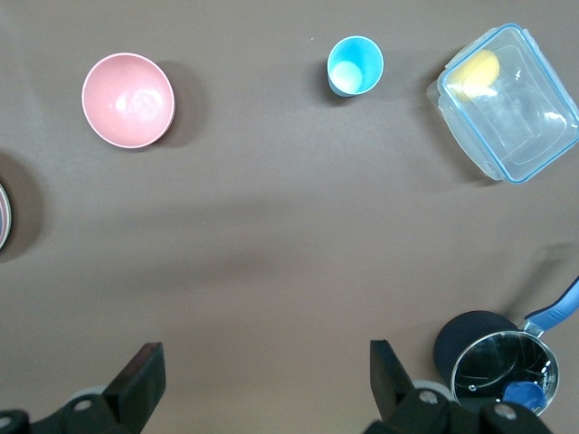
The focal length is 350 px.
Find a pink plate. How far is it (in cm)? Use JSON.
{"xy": [128, 92], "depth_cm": 55.7}
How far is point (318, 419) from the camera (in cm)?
65.5
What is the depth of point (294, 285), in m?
0.618
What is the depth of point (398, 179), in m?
0.592
